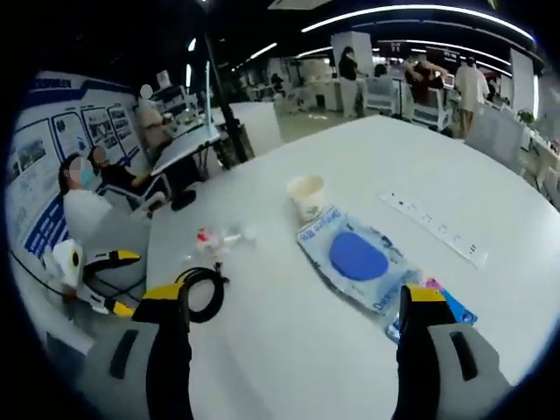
estimated depth of the spot at (433, 180): 383 mm
closer to camera (the plastic packet located at (360, 261) vs the spot at (414, 170)): the plastic packet located at (360, 261)
real distance the spot at (414, 170) to the plastic packet located at (360, 261): 350 mm
closer to camera (the spot at (224, 321) vs the spot at (406, 189)): the spot at (224, 321)
greater camera distance (the spot at (287, 208), the spot at (402, 83)): the spot at (402, 83)
